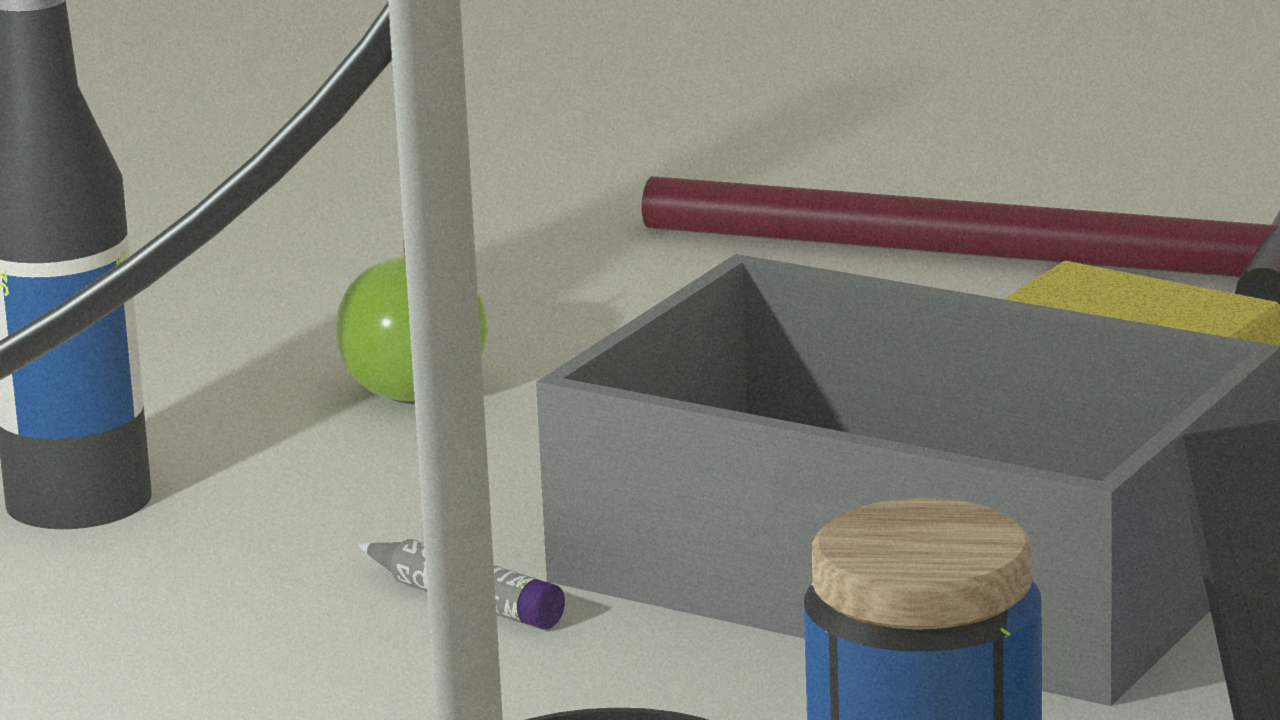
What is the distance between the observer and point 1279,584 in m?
1.266

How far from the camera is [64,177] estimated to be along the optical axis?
160.0cm

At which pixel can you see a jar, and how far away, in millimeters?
(923,615), 1211 millimeters

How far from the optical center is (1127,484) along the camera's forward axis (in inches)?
56.95

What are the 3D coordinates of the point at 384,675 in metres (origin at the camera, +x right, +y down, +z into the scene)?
(-0.095, 0.117, 1.514)

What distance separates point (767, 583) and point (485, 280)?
0.404m

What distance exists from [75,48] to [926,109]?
48.9 cm

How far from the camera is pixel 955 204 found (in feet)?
6.204

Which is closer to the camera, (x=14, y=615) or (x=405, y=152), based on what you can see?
(x=405, y=152)

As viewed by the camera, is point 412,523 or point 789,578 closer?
point 789,578

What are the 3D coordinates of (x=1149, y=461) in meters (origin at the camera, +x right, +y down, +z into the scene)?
(0.183, 0.036, 1.461)

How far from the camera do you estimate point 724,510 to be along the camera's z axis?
1.527 m

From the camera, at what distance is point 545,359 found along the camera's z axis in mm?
1800

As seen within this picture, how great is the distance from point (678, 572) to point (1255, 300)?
1.122 ft

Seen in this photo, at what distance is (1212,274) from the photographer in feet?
6.106

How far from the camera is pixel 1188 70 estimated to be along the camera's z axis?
2.143m

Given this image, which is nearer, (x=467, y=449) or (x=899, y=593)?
(x=467, y=449)

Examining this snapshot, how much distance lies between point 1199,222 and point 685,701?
1.572 ft
